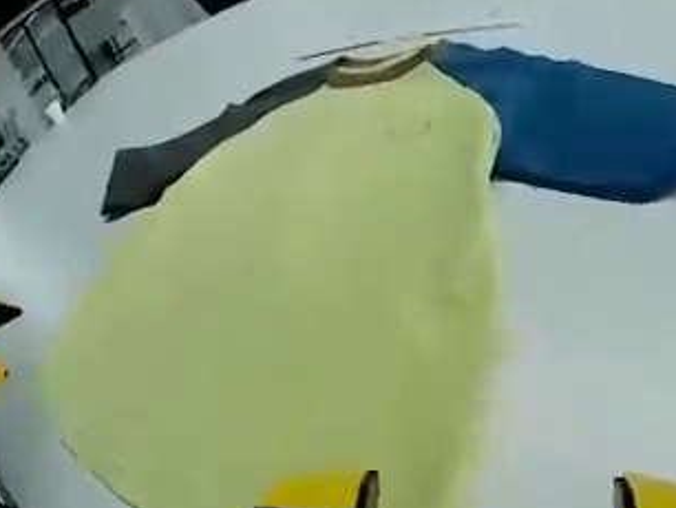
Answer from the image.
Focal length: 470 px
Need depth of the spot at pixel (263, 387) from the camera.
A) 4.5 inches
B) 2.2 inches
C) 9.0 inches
C)
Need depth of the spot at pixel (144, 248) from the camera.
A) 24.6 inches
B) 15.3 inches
B)
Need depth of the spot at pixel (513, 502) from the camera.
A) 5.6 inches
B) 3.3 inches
A)
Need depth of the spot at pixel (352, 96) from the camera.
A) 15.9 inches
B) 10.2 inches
A)
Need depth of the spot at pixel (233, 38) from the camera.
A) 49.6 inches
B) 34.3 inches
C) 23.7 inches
B)
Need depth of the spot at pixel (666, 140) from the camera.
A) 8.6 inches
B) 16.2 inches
A)
